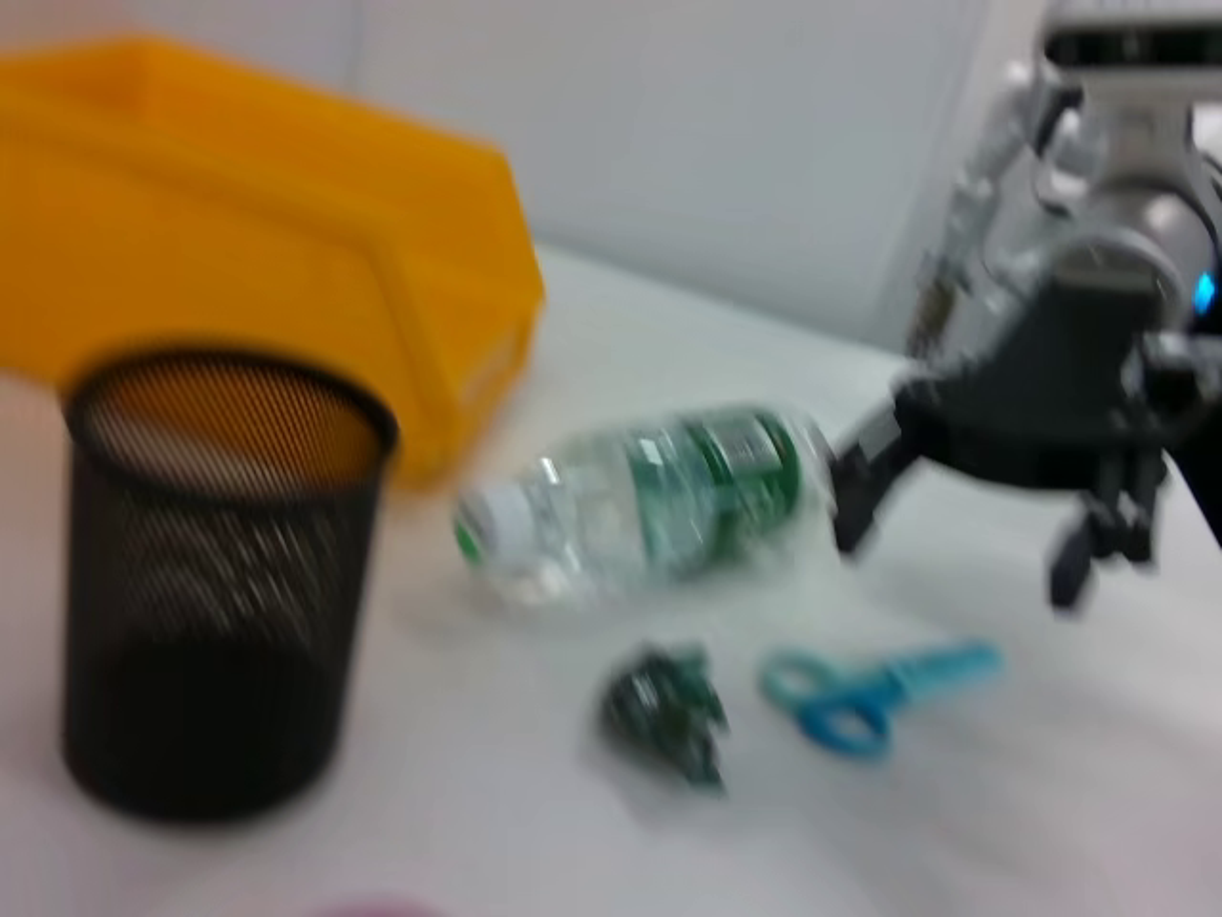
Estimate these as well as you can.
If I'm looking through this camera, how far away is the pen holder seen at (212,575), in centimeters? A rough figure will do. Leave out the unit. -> 28
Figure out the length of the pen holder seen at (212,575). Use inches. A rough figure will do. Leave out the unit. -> 5
